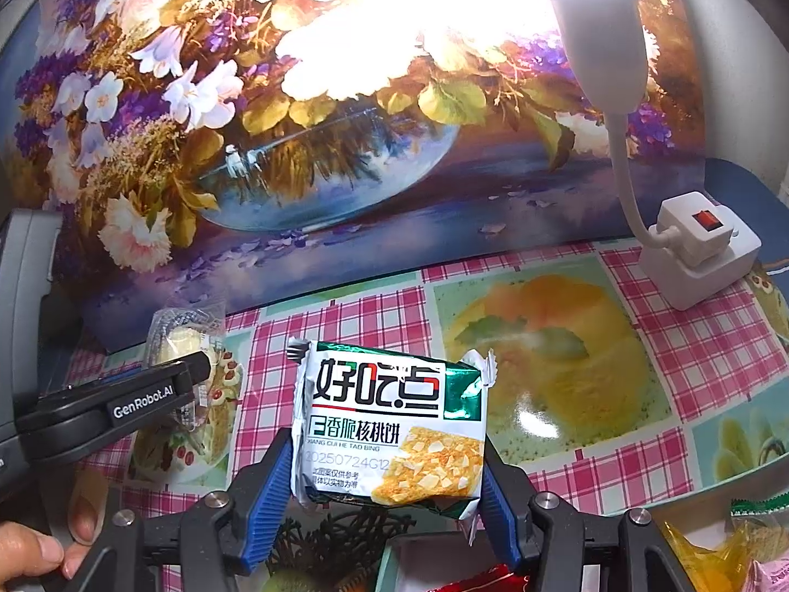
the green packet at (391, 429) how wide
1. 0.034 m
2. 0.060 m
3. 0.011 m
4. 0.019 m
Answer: 2
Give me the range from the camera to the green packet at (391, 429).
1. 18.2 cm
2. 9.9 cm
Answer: 2
